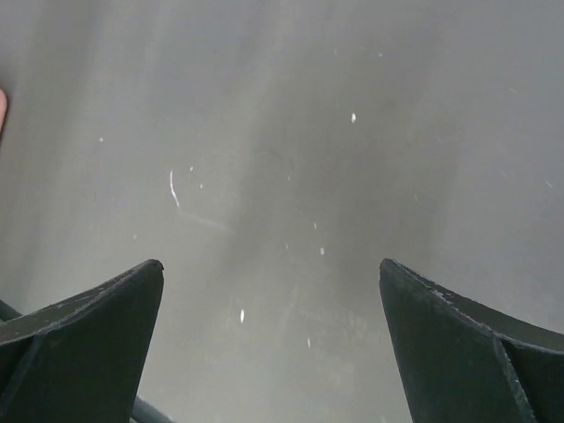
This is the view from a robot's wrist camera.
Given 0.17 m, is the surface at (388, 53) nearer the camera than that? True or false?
false

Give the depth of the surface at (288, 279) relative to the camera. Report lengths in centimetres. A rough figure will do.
29 cm or so.

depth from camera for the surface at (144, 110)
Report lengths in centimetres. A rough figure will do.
I'd say 38 cm.

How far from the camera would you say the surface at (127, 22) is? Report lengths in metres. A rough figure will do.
I'd estimate 0.40 m.

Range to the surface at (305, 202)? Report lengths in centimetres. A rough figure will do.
30 cm from the camera.

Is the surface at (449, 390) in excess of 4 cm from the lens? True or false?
true

